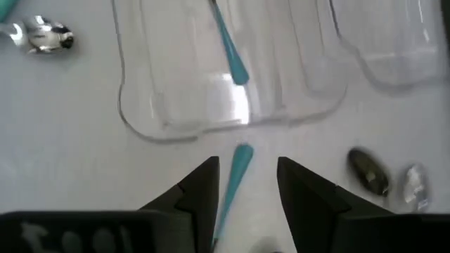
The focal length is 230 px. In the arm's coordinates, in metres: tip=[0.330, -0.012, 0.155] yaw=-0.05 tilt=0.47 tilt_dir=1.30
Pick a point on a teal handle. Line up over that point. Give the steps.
Teal handle: pixel (235, 169)
Where the gripper would land: (220, 157)
Offset right in the image ≈ 0.018 m
Offset up in the image ≈ -0.014 m
Image right, in the arm's axes = (cos(yaw), sin(yaw)) = (cos(-0.05), sin(-0.05)) = (0.999, -0.050)
Image up, in the arm's axes = (-sin(yaw), cos(yaw)) = (0.050, 0.999)
Move = offset right × image right + offset up × image up = 0.018 × (0.999, -0.050) + (-0.014) × (0.050, 0.999) = (0.017, -0.015) m
New position = tip + move = (0.330, -0.012) + (0.017, -0.015) = (0.347, -0.027) m
Length of the move = √(0.017² + (-0.015)²) = 0.023 m
Lined up before moving (within 0.02 m)? 0.023 ≥ 0.02, so no
